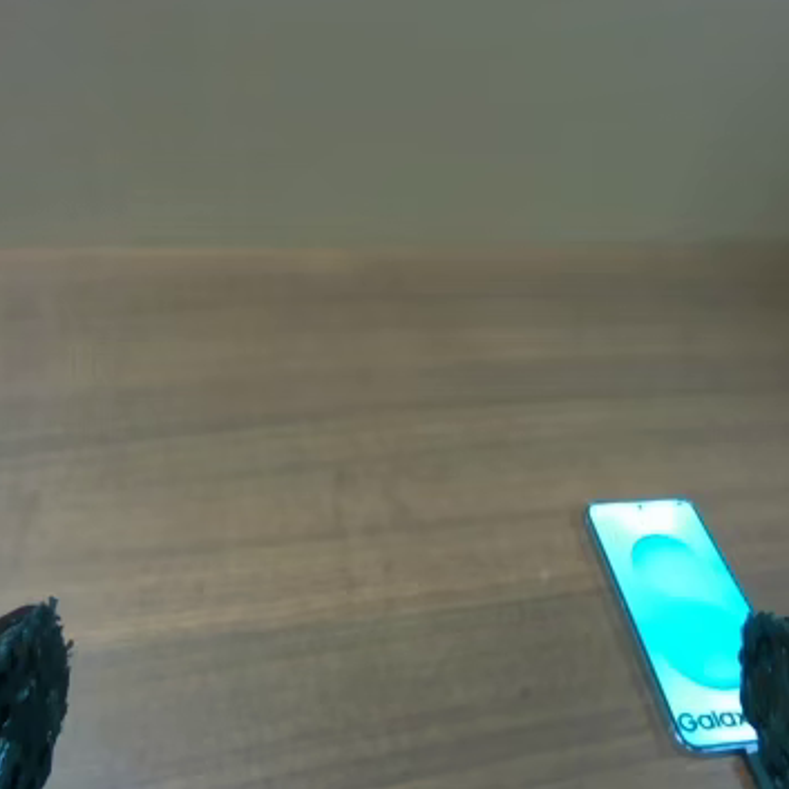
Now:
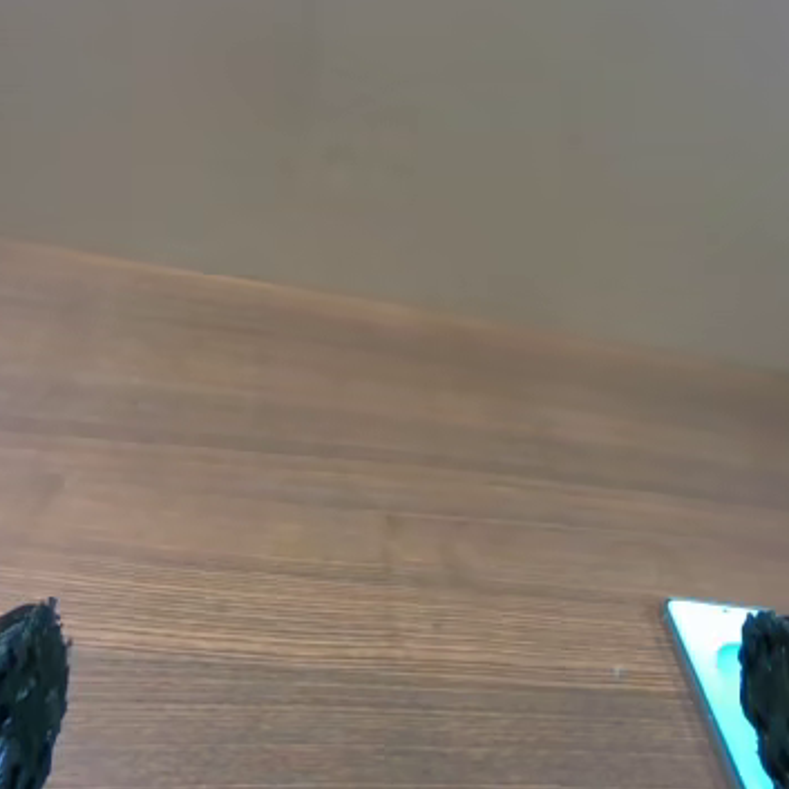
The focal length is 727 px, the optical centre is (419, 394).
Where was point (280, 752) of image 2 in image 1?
[263, 702]
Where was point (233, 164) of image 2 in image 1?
[136, 142]
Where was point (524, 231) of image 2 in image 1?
[435, 155]
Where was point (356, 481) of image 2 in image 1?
[304, 444]
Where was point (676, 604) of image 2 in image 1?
[596, 509]
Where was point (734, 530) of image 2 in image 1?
[653, 424]
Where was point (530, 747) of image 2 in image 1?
[471, 660]
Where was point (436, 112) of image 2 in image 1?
[326, 55]
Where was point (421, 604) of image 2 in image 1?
[371, 551]
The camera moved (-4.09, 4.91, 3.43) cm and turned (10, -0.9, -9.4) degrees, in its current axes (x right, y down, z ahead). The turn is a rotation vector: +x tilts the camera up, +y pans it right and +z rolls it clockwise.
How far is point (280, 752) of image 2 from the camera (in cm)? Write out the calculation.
In image 1: (263, 702)
Lens distortion: small
Corrected for the turn = (263, 702) rotated by (-10, 0.9, 9.4) degrees = (198, 830)
Shift in x = 198 - 280 = -82 px
Pixels from centre = 198 - 419 = -221 px
Depth = (focal length * move right - pixels from centre * move ahead) / shift = (727 * (-4.09) - (-221) * 3.43) / (-82) = (-2973.43 - (-758.03)) / (-82) = -2215.4 / (-82) = 27.0 cm
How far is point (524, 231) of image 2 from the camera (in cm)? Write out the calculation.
In image 1: (435, 155)
Lens distortion: small
Corrected for the turn = (435, 155) rotated by (-10, 0.9, 9.4) degrees = (473, 295)
Shift in y = 295 - 231 = 64 px
Pixels from centre = 295 - 394 = -99 px
Depth = (focal length * move down - pixels from centre * move ahead) / shift = (727 * 4.91 - (-99) * 3.43) / 64 = (3569.57 - (-339.57)) / 64 = 3909.14 / 64 = 61.1 cm
